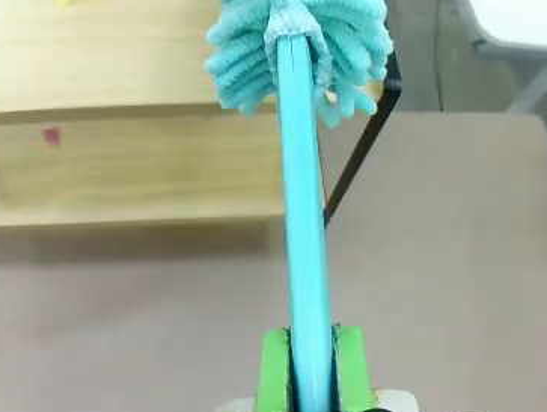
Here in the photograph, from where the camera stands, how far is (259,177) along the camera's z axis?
48.8 cm

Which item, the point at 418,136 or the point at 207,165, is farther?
the point at 418,136

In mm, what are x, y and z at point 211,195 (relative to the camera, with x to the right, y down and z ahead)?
(-54, -9, 475)

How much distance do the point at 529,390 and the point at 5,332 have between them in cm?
62.6

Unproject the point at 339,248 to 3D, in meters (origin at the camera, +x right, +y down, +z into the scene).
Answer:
(0.079, 0.050, 0.646)

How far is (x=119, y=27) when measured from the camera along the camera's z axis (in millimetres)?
318

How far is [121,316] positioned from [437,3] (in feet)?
6.289

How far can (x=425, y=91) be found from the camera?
1842mm

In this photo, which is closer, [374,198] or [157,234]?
[157,234]

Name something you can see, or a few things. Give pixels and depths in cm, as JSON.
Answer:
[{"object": "top board", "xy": [14, 58], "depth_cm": 30.1}]

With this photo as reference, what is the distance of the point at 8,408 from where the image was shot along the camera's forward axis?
52.4 cm

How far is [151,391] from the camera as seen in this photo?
0.555 metres

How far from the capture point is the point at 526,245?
26.77 inches

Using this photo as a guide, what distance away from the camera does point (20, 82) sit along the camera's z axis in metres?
0.295

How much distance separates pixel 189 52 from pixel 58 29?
0.284 feet

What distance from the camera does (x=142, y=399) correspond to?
21.67 inches

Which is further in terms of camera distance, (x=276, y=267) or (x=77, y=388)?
(x=276, y=267)

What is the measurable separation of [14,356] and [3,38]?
0.382m
